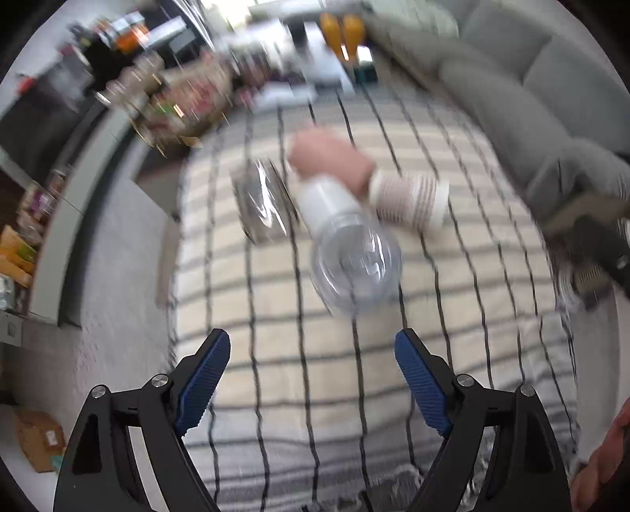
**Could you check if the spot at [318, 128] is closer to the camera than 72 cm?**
yes

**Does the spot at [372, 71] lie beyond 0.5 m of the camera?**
yes

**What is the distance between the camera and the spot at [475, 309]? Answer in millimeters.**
around 251 mm

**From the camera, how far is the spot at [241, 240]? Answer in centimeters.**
around 31.9 cm

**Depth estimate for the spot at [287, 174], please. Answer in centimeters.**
around 35.0 cm

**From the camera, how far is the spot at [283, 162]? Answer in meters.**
around 0.359 m

